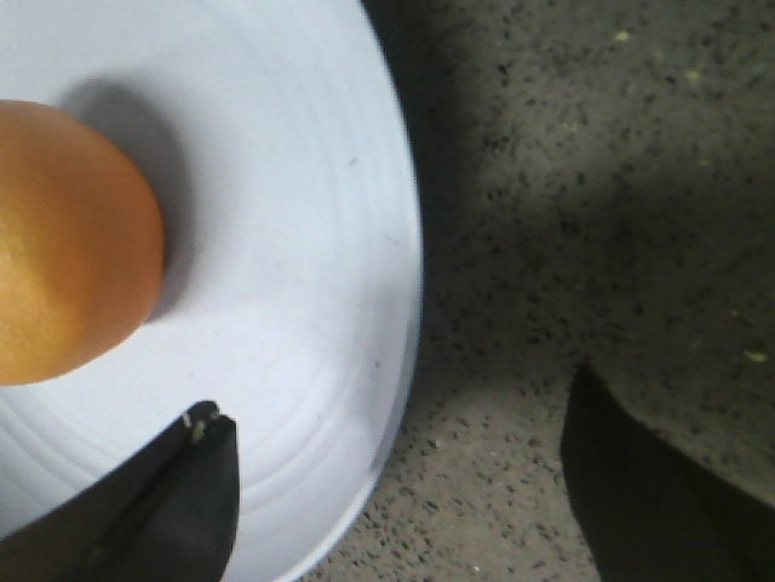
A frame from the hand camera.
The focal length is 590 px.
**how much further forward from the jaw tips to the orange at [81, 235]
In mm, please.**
approximately 37 mm

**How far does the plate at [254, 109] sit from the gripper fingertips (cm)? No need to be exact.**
approximately 10 cm

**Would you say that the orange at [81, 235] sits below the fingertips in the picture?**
no

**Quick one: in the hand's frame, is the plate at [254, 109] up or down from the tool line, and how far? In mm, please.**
56 mm up

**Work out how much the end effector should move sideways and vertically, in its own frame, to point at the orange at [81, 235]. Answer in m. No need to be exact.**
0.07 m left and 0.03 m up

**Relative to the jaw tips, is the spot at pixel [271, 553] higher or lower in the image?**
lower

